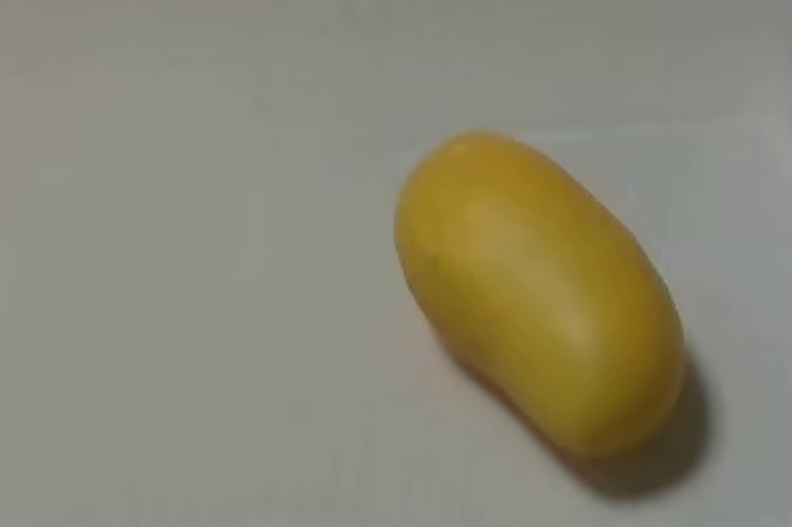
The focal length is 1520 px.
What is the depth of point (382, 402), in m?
0.457
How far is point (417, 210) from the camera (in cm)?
43.8
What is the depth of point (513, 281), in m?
0.416
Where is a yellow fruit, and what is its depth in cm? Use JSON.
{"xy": [535, 286], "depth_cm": 41.4}
